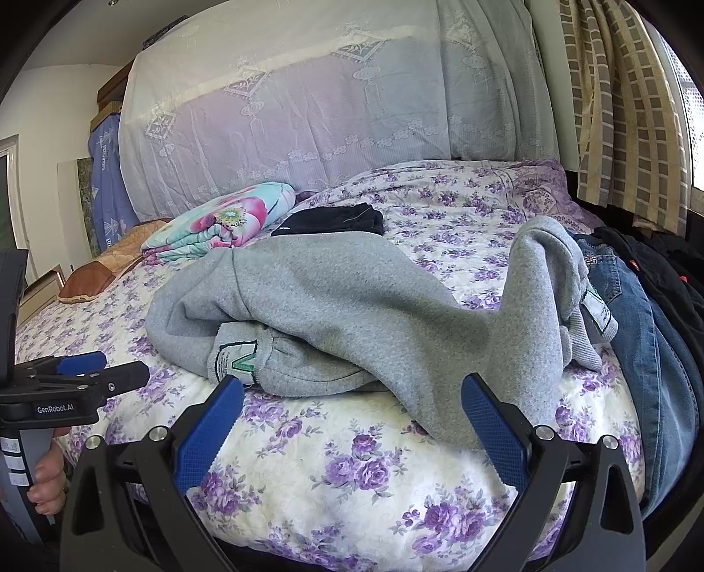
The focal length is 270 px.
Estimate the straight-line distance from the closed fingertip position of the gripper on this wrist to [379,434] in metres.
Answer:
0.080

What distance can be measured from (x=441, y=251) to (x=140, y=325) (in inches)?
22.03

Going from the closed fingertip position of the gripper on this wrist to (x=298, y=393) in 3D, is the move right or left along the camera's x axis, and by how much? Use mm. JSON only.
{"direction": "left", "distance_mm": 47}

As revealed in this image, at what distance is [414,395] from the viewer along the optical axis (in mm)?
180

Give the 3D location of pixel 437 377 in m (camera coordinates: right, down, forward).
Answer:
(0.063, 0.058, 0.192)

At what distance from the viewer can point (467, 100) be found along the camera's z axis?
0.676m

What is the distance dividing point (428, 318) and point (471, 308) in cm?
10.4

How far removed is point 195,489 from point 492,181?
3.061 ft

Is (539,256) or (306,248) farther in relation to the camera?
(306,248)

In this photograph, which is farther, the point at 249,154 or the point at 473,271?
the point at 249,154

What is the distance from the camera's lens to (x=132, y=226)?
1.076 m

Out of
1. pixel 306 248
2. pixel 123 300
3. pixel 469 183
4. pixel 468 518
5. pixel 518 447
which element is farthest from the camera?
pixel 469 183

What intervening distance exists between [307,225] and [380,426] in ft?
1.803

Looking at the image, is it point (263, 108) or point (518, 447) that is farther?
point (263, 108)

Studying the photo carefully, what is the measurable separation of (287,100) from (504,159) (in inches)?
32.60

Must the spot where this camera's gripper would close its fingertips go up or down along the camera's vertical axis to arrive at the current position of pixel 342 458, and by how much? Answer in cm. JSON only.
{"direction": "down", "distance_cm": 7.2}

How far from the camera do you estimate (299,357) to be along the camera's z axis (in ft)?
0.792

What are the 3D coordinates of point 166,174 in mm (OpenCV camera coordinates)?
(-864, -578, 926)

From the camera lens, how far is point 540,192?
646 mm

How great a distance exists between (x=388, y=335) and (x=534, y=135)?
1.043 m

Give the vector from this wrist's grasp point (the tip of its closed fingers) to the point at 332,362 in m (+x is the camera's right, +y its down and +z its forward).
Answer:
(-0.020, 0.017, 0.098)

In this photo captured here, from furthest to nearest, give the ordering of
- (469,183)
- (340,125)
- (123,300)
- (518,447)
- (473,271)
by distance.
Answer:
(340,125), (469,183), (123,300), (473,271), (518,447)

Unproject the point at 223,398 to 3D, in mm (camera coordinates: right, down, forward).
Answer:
(-51, 39, 92)

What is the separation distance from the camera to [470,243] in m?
0.522

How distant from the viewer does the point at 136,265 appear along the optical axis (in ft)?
2.394

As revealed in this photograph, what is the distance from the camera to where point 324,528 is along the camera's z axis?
0.397 ft

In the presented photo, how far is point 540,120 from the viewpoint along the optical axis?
0.663m
